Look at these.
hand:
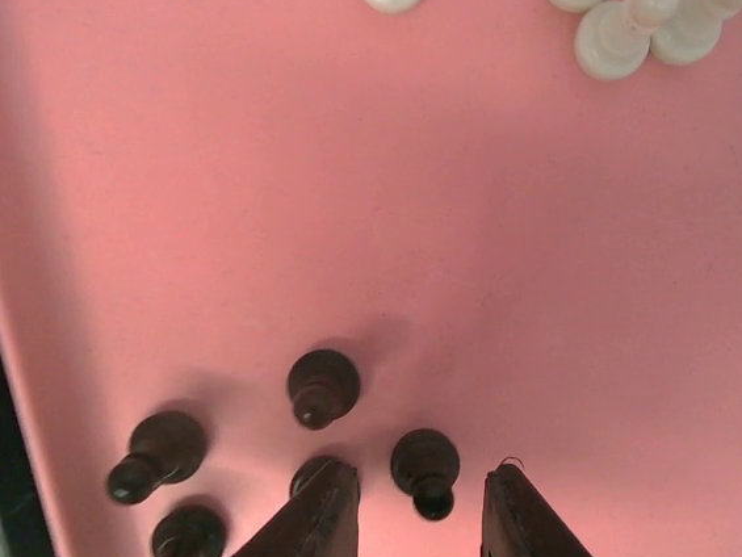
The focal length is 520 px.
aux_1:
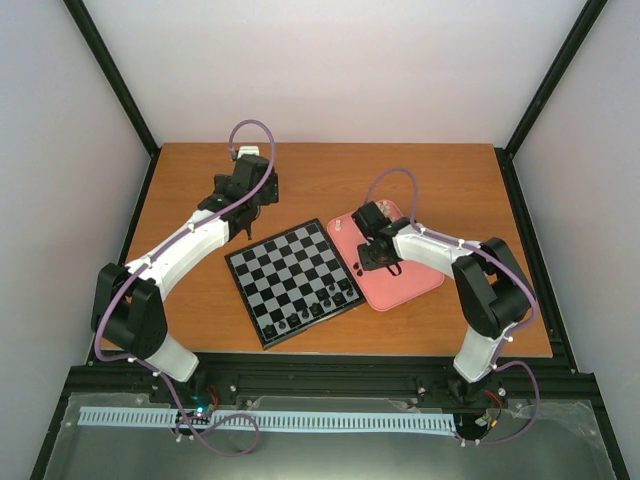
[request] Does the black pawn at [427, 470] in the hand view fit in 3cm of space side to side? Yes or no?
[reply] Yes.
